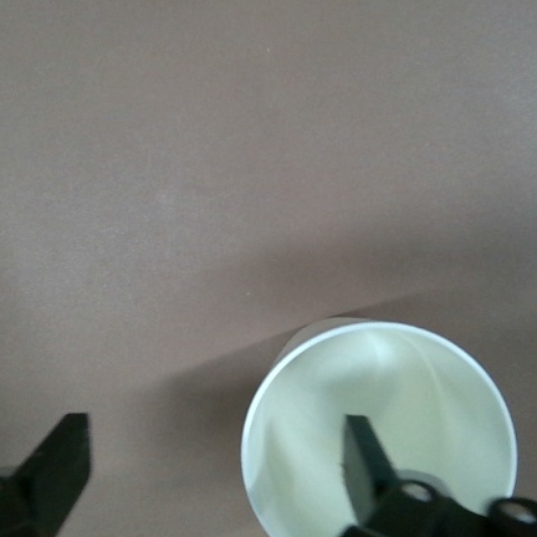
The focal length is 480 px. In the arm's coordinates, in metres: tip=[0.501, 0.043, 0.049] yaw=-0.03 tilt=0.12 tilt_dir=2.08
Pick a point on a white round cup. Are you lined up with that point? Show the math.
White round cup: pixel (434, 408)
Where the gripper would land: (231, 401)
Gap right in the image ≈ 0.077 m
Gap up in the image ≈ 0.010 m
Image right, in the arm's axes = (cos(yaw), sin(yaw)) = (cos(-0.03), sin(-0.03)) = (1.000, -0.030)
Image up, in the arm's axes = (-sin(yaw), cos(yaw)) = (0.030, 1.000)
Move = gap right · image right + gap up · image up = 0.077 · (1.000, -0.030) + 0.010 · (0.030, 1.000) = (0.077, 0.008) m
New position = tip + move = (0.501, 0.043) + (0.077, 0.008) = (0.578, 0.051) m
Length of the move = √(0.077² + 0.008²) = 0.077 m
Lined up (within 0.02 m)? 0.077 ≥ 0.02, so no
